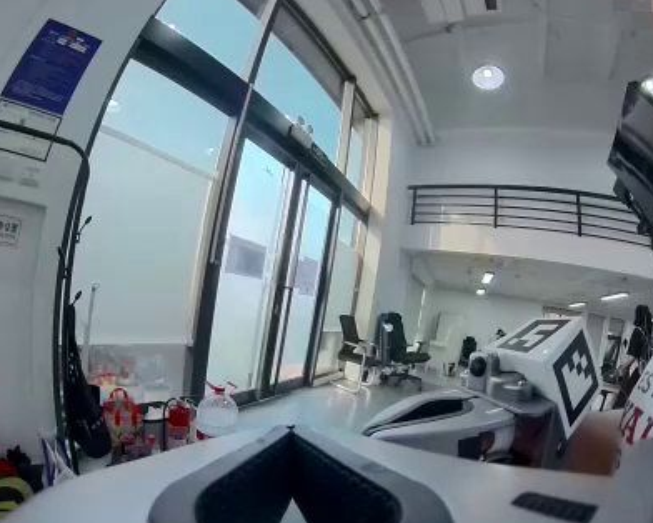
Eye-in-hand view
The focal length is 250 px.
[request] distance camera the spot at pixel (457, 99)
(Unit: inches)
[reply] about 163.0 in
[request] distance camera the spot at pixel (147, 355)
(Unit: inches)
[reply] about 53.0 in
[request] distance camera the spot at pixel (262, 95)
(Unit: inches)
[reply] about 80.3 in
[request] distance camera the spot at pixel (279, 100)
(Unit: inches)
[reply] about 95.3 in
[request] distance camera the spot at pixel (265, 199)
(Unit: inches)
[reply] about 89.2 in
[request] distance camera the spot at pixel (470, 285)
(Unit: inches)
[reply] about 258.9 in
